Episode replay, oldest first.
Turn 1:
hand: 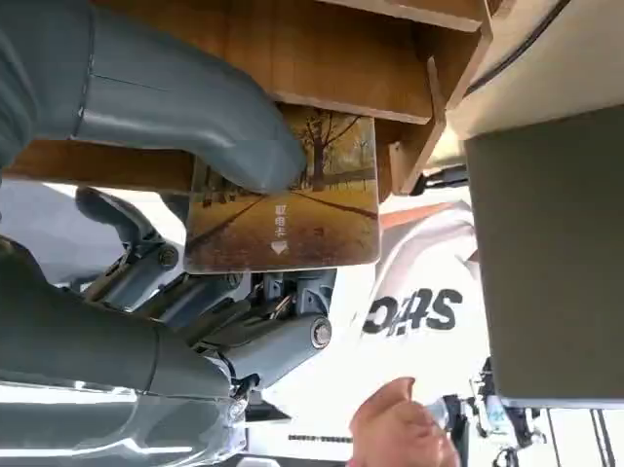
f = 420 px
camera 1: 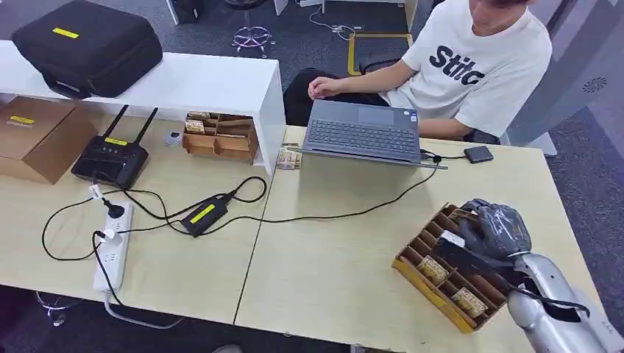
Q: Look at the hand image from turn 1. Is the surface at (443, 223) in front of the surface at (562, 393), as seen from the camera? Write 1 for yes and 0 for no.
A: 0
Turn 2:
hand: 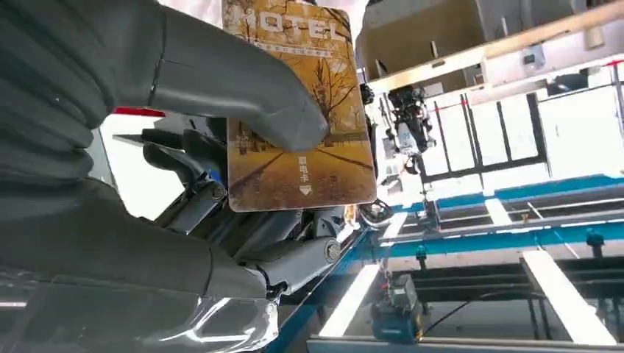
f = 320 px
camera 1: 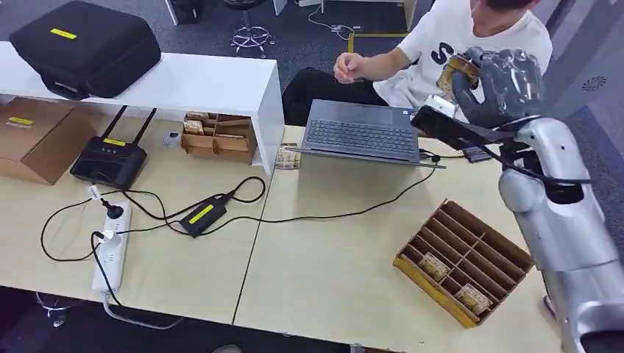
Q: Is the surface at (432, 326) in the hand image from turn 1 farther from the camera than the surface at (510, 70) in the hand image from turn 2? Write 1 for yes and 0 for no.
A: 0
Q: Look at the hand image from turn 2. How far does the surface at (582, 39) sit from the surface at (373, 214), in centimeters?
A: 198.4 centimetres.
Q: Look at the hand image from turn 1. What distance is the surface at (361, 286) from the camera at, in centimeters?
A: 65.1 centimetres.
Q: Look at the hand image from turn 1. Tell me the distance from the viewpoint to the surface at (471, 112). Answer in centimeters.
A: 34.3 centimetres.
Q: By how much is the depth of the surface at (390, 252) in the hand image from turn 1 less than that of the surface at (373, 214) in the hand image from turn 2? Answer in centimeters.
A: 145.8 centimetres.
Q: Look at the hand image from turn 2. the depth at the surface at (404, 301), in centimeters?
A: 201.9 centimetres.
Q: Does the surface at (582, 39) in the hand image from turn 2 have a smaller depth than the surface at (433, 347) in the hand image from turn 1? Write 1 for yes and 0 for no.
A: 0
